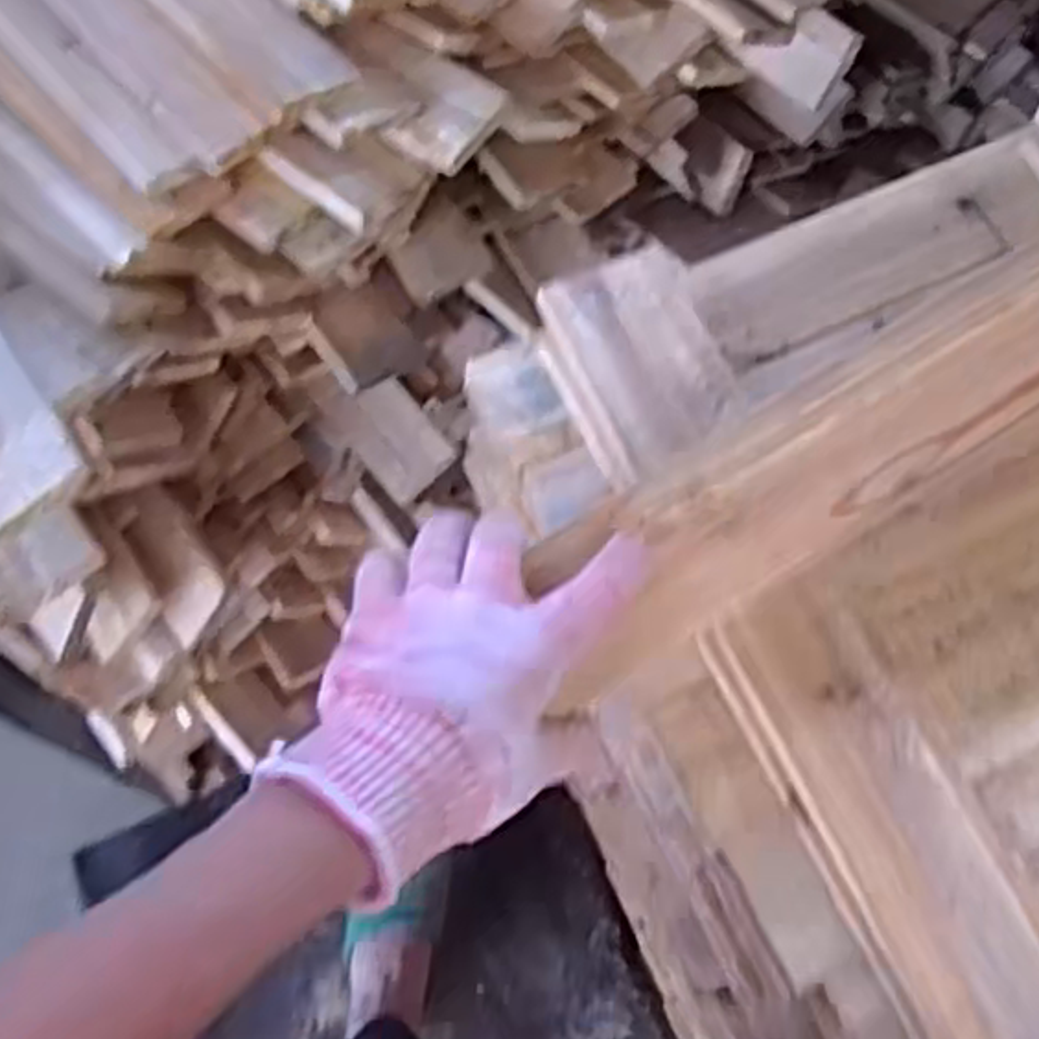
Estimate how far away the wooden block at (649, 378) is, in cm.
65.9
